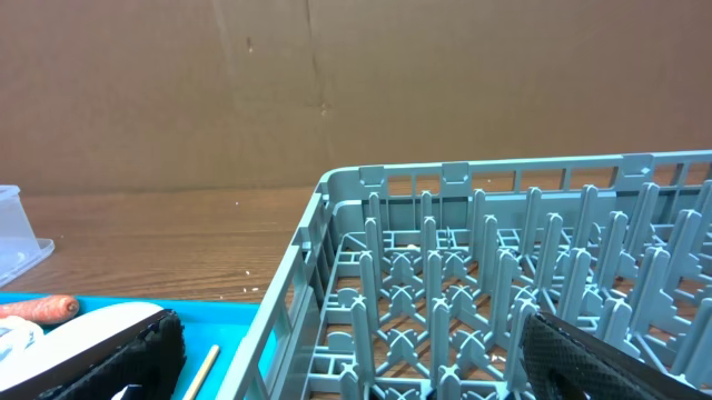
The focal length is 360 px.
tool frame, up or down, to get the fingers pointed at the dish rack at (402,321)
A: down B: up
A: down
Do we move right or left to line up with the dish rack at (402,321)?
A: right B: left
A: right
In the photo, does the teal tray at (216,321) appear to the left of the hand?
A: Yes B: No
A: Yes
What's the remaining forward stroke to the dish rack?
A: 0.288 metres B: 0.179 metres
B: 0.179 metres
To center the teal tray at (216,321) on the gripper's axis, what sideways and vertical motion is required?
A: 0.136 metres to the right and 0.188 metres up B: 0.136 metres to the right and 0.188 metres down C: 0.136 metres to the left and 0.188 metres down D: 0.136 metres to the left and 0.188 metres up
C: 0.136 metres to the left and 0.188 metres down
